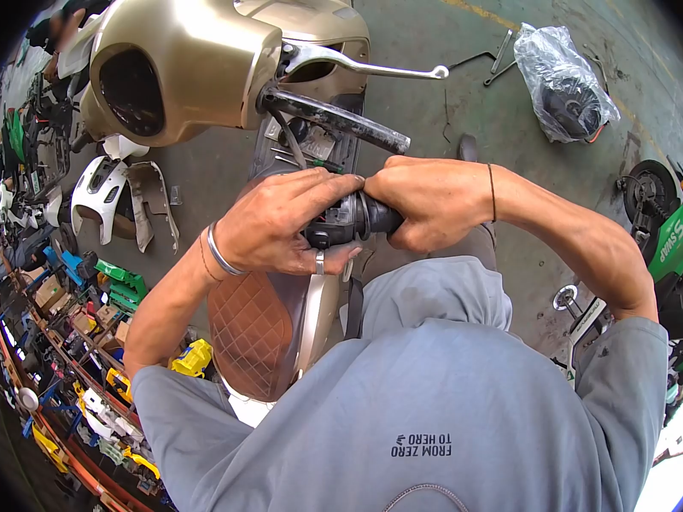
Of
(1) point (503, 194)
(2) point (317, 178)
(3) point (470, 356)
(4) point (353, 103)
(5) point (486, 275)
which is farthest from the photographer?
(4) point (353, 103)

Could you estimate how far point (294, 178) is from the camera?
0.639ft

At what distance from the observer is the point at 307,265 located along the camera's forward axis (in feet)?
0.686

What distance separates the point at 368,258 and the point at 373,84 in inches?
32.96

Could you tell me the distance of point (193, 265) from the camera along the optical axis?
0.728ft

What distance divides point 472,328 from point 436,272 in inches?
7.45

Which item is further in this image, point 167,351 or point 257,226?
point 167,351

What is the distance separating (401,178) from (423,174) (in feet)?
0.055

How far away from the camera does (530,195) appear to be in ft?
0.513

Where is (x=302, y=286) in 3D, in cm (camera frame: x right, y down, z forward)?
(-10.7, 8.4, 70.7)

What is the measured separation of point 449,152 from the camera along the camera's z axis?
1.084 meters

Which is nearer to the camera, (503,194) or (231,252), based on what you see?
(503,194)

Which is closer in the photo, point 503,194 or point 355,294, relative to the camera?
point 503,194

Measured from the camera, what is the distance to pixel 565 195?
3.242ft

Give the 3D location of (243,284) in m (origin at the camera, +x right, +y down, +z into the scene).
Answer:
(-0.265, 0.074, 0.671)

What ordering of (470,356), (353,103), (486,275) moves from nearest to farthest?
(470,356) → (486,275) → (353,103)

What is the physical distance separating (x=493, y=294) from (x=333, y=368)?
1.067 ft

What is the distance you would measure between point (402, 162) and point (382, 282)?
347 millimetres

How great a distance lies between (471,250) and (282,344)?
0.565 metres

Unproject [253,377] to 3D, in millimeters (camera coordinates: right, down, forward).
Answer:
(-295, 399, 765)

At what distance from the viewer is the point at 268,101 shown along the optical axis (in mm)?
221

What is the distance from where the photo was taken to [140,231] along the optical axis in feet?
5.091

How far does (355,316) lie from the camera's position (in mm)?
481
